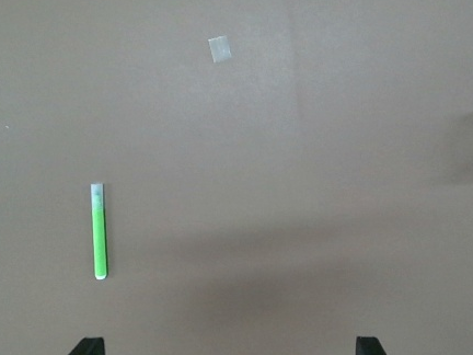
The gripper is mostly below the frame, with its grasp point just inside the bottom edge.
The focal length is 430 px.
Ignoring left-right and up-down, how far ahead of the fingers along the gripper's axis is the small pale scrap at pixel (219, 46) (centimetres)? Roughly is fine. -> 40
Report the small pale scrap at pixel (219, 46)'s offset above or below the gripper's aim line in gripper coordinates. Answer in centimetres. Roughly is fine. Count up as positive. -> 21
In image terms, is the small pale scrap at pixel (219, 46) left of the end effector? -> yes
